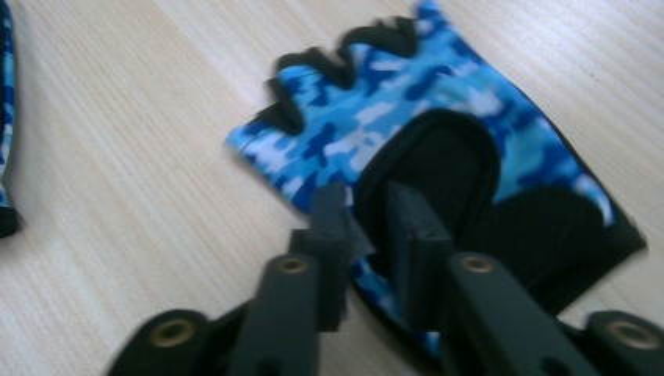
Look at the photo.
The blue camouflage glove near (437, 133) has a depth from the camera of 10.9 centimetres.
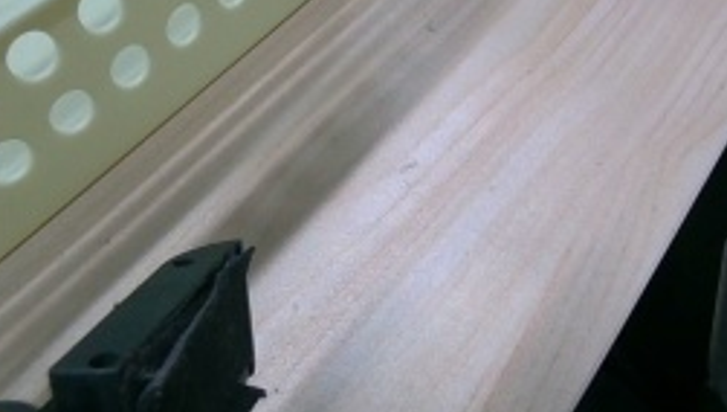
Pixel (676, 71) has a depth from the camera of 16.0 centimetres.
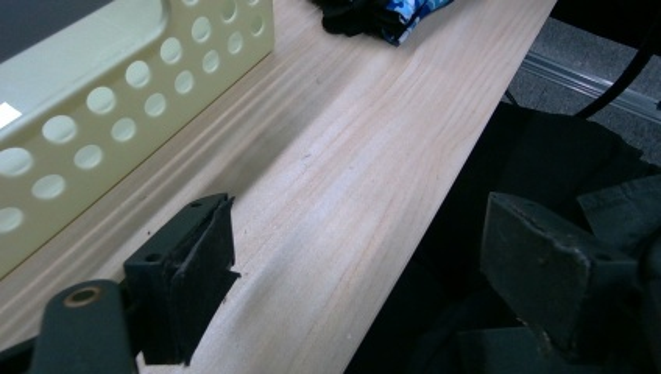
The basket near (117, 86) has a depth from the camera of 11.3 centimetres.
